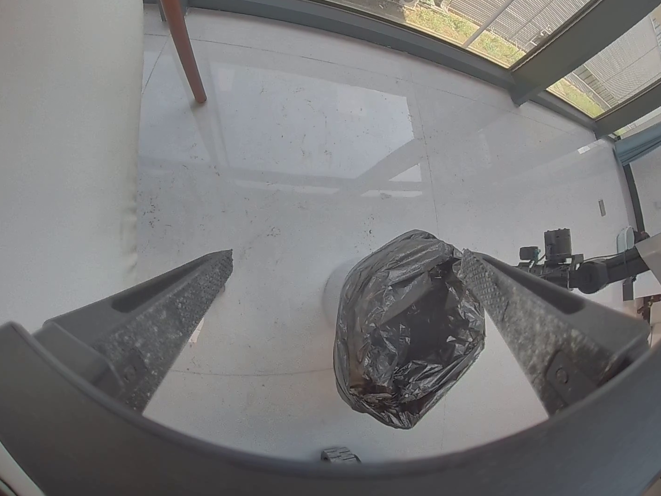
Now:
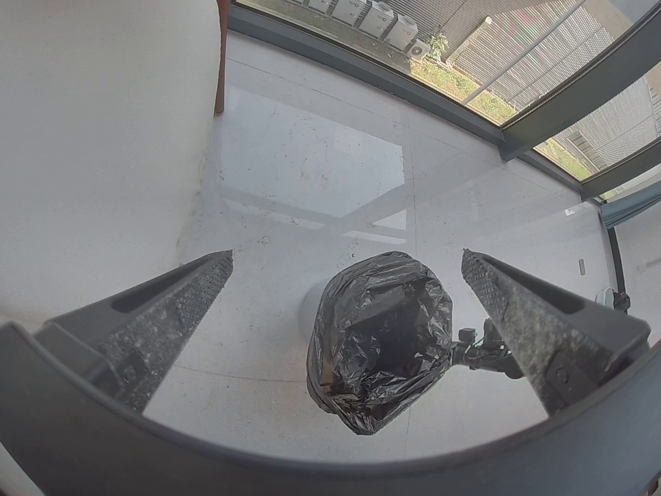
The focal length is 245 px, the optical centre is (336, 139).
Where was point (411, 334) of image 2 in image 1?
[441, 316]
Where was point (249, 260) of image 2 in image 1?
[261, 255]
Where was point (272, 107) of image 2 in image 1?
[259, 85]
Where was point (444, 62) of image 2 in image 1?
[439, 6]
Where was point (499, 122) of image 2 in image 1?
[505, 64]
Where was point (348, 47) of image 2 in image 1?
[333, 4]
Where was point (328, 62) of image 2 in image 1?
[313, 24]
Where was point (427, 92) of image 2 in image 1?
[426, 41]
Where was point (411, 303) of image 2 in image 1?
[438, 286]
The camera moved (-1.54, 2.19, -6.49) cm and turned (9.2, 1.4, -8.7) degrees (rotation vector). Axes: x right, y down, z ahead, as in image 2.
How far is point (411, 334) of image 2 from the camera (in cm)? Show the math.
In image 1: (441, 316)
Lens distortion: too large to triangulate
Depth by eye: about 34.0 cm
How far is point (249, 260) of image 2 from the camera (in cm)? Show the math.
In image 1: (261, 255)
Lens distortion: too large to triangulate
Depth by eye: about 48.8 cm
